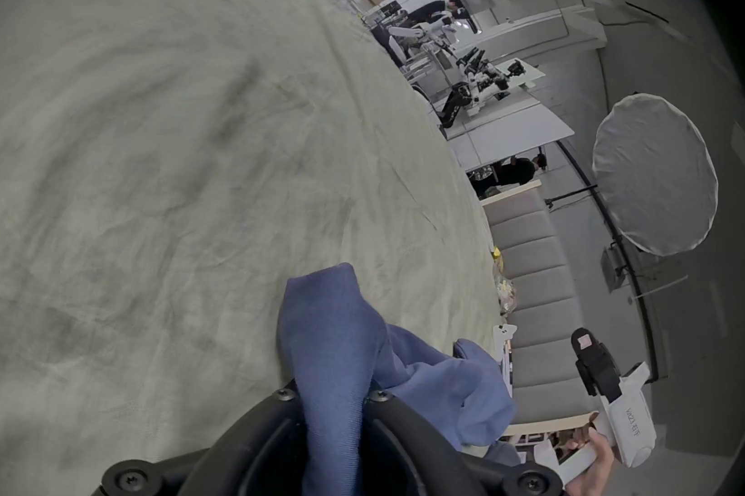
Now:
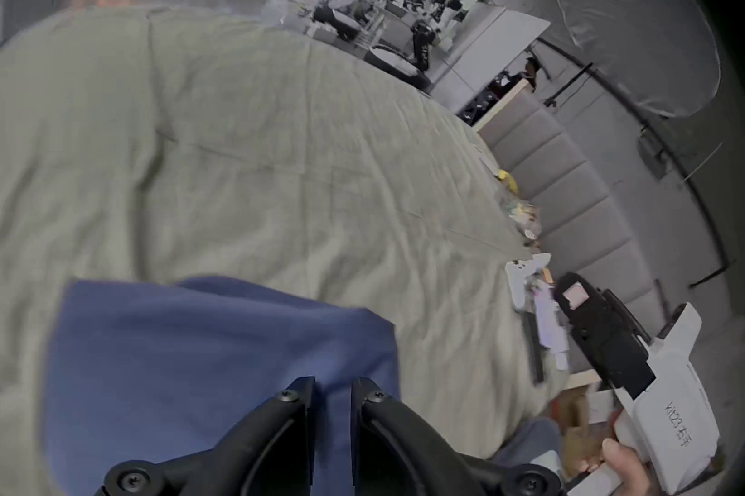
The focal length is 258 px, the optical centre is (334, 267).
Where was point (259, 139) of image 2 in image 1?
[414, 183]
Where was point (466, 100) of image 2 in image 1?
[471, 166]
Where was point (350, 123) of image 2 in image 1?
[439, 185]
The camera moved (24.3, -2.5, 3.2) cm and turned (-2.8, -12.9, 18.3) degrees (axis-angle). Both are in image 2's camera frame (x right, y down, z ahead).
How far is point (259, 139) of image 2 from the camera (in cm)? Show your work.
Same point in image 1: (414, 183)
Lens distortion: too large to triangulate
Depth by eye ~ 29.3 cm
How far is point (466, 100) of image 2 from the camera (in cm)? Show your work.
Same point in image 1: (471, 166)
Lens distortion: too large to triangulate
Depth by eye ~ 213.1 cm
